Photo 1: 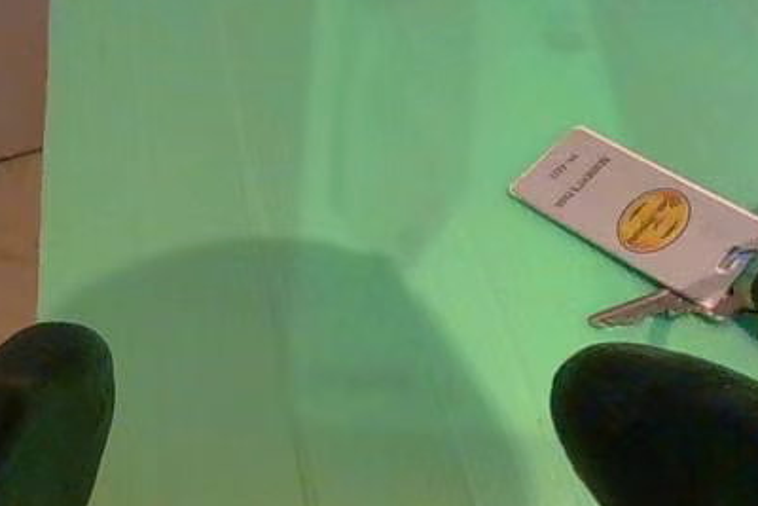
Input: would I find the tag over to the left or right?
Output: Right
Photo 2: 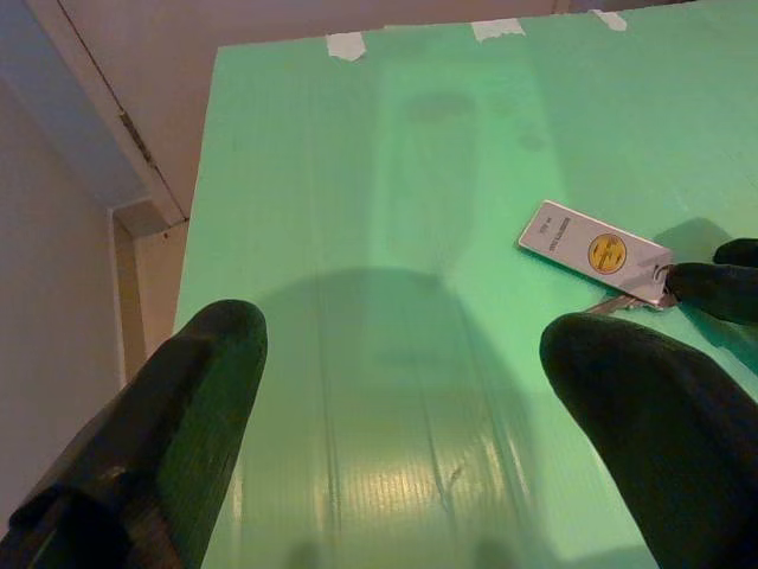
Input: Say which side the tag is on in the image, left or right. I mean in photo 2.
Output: Right
